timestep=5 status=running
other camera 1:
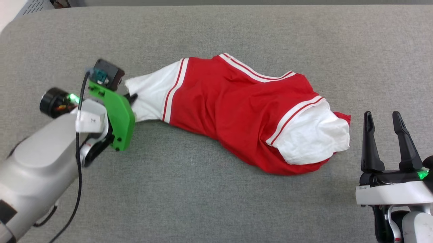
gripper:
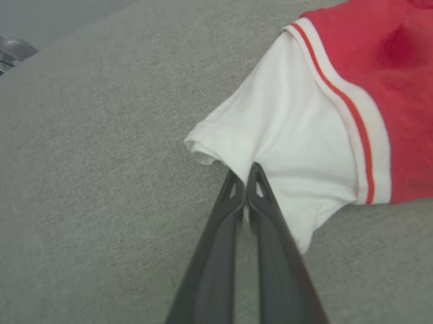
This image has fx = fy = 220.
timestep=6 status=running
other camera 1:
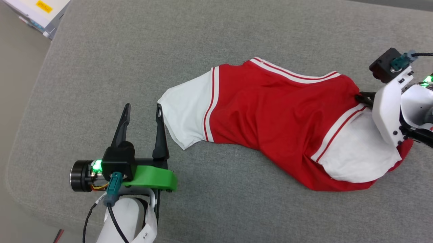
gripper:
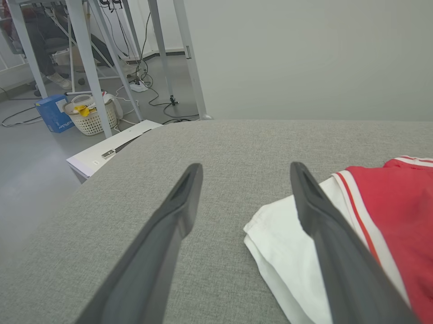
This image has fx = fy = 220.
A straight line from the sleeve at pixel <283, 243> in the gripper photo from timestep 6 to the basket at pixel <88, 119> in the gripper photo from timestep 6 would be one hundred twenty-five centimetres long.
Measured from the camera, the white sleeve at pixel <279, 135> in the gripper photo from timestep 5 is twelve centimetres away.
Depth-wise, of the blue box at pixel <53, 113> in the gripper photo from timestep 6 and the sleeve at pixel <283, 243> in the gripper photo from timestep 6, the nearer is the sleeve.
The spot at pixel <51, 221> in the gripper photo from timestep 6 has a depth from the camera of twenty-seven centimetres.
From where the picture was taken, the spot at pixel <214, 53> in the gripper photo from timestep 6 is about fifty-seven centimetres away.
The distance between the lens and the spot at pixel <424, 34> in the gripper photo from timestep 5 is eleven centimetres.
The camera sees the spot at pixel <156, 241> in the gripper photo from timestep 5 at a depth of fifteen centimetres.
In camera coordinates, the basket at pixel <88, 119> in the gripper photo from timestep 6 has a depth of one hundred seventeen centimetres.
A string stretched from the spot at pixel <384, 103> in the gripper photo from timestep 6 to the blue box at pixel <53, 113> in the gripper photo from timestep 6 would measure one hundred fifty-three centimetres.
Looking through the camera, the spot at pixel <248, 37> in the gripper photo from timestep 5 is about seventeen centimetres away.
